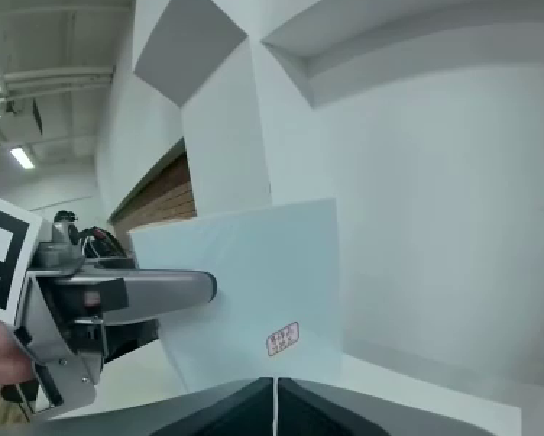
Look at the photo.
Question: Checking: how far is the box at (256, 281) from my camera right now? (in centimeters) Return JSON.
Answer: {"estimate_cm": 19.0}

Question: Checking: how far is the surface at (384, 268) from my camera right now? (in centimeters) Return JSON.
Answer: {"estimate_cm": 50.0}

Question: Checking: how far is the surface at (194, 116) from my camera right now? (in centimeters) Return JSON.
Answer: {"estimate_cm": 69.9}

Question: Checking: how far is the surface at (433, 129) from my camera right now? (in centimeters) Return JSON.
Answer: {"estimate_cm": 39.2}

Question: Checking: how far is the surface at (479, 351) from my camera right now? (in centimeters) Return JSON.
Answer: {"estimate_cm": 31.9}

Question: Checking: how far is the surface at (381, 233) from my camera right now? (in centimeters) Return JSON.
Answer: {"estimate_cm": 50.1}

